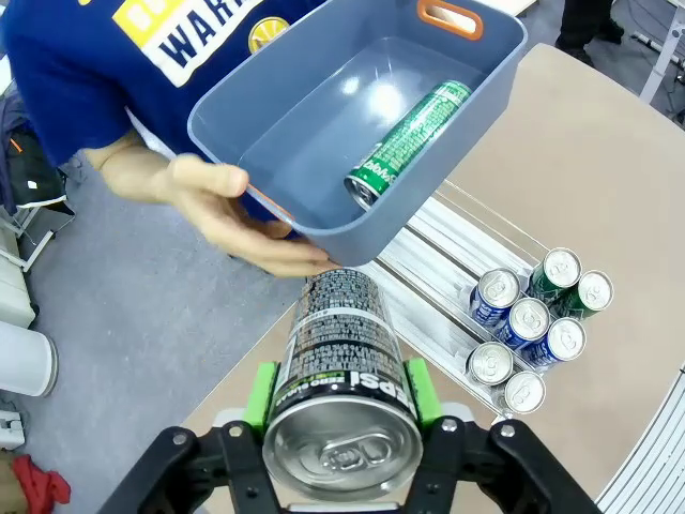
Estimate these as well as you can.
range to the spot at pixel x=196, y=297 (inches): 67
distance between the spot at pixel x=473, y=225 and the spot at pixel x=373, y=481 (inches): 22
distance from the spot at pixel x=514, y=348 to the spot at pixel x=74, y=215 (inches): 101
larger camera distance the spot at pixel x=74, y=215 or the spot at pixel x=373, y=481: spot at pixel x=74, y=215
